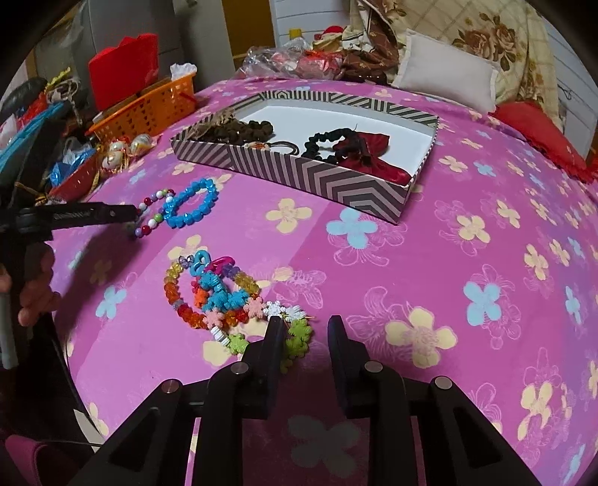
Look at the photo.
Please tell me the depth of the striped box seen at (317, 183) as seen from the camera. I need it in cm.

18.4cm

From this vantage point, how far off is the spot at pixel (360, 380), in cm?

7.3cm

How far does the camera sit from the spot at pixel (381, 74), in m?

0.606m

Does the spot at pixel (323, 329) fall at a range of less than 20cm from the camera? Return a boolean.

true

